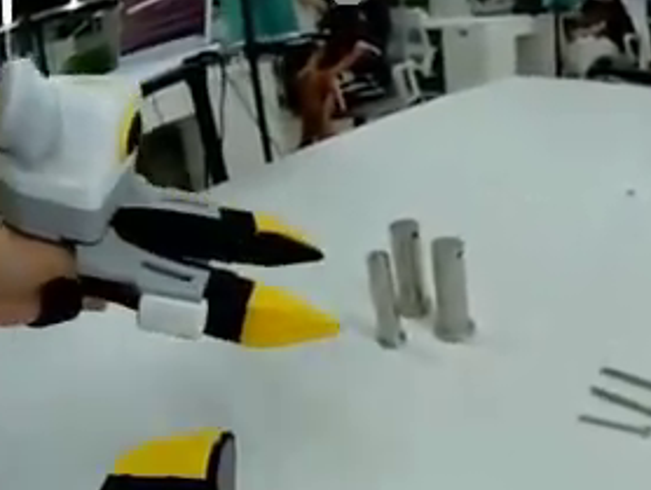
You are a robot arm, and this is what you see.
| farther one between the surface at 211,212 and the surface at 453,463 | the surface at 211,212 |
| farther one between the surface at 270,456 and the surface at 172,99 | the surface at 172,99 |
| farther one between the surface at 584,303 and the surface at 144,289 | the surface at 584,303 |
